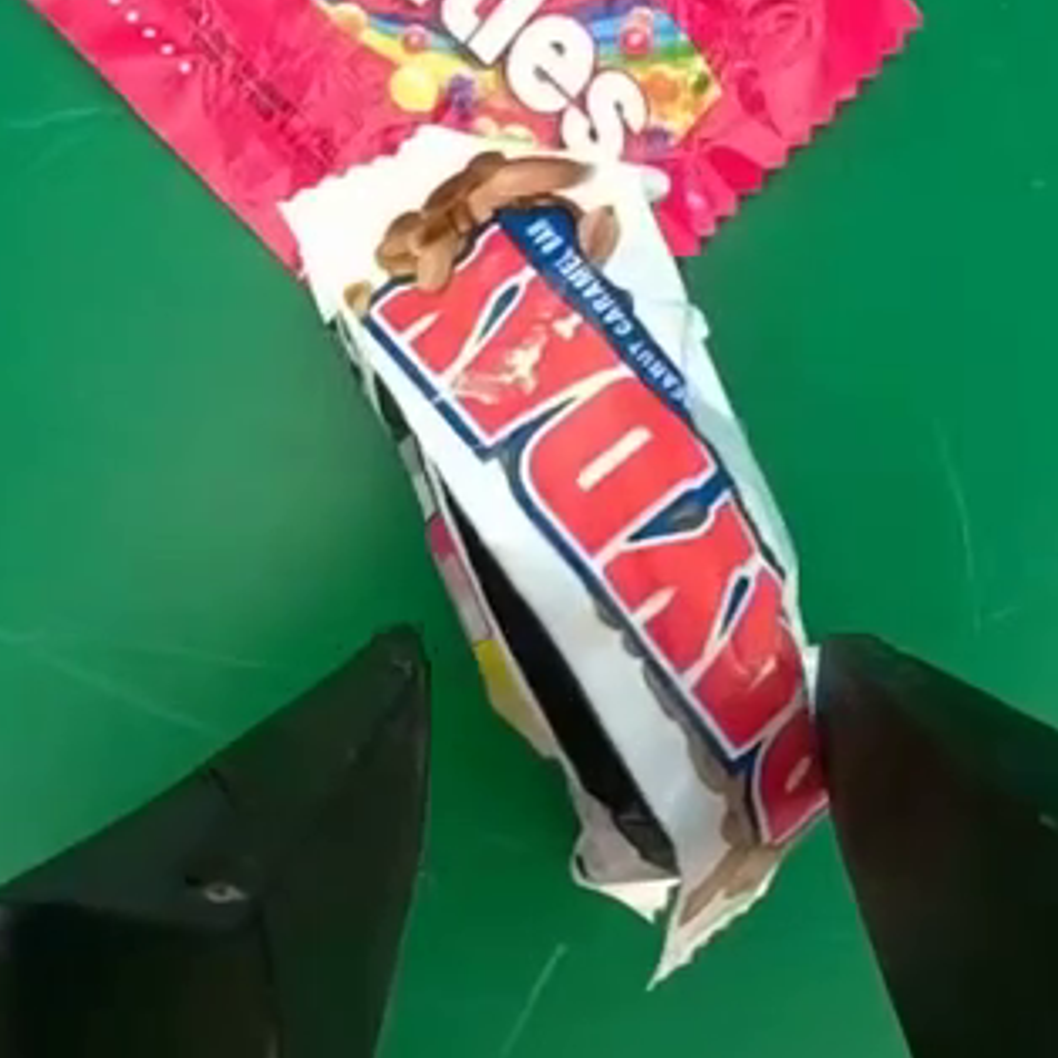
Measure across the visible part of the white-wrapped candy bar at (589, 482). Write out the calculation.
True size ~ 8.6 cm
Opposite edges: (433, 128), (767, 883)
Size in the image = sqrt((767 - 433)**2 + (883 - 128)**2) = 826 px
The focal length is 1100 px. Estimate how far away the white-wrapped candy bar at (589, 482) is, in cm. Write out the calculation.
Depth = focal length * true size / size in the image = 1100 * 8.6 / 826 = 11.5 cm
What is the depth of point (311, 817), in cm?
6.8
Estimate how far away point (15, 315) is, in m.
0.13
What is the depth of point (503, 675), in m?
0.11
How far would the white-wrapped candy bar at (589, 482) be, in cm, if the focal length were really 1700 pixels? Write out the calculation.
Depth = focal length * true size / size in the image = 1700 * 8.6 / 826 = 17.7 cm
